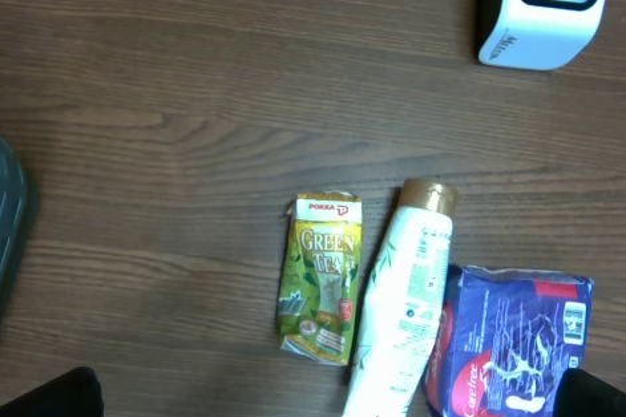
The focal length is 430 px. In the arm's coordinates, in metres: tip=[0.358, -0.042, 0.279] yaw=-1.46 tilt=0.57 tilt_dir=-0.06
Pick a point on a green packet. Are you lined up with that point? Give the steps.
Green packet: pixel (320, 278)
Going straight down, the gripper lands at: (283, 314)
Offset right in the image ≈ 0.028 m
Offset up in the image ≈ 0.030 m
Image right, in the arm's axes = (cos(yaw), sin(yaw)) = (cos(-1.46), sin(-1.46)) = (0.111, -0.994)
Image up, in the arm's axes = (-sin(yaw), cos(yaw)) = (0.994, 0.111)
Move = offset right × image right + offset up × image up = 0.028 × (0.111, -0.994) + 0.030 × (0.994, 0.111) = (0.033, -0.025) m
Goal = tip + move = (0.358, -0.042) + (0.033, -0.025) = (0.391, -0.067) m
Length of the move = √(0.033² + (-0.025)²) = 0.041 m
Lined up (within 0.02 m)? 0.041 ≥ 0.02, so no
